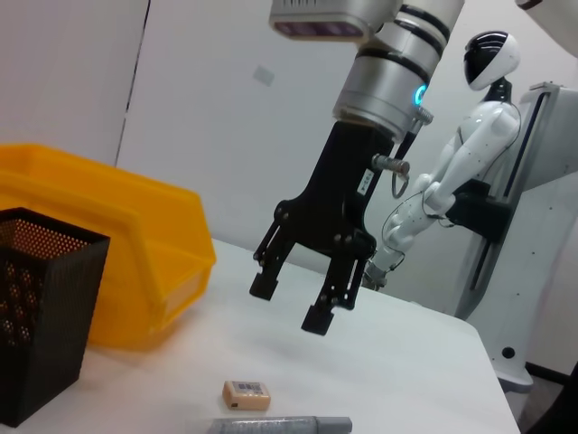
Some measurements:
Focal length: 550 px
- How wide does the tan eraser at (246, 394) measure? (in centimetres) Tell me briefly.
- Something like 2.1 centimetres.
- I'm curious how long the tan eraser at (246, 394) is. (in centimetres) Answer in a sentence.
- It measures roughly 3.7 centimetres.
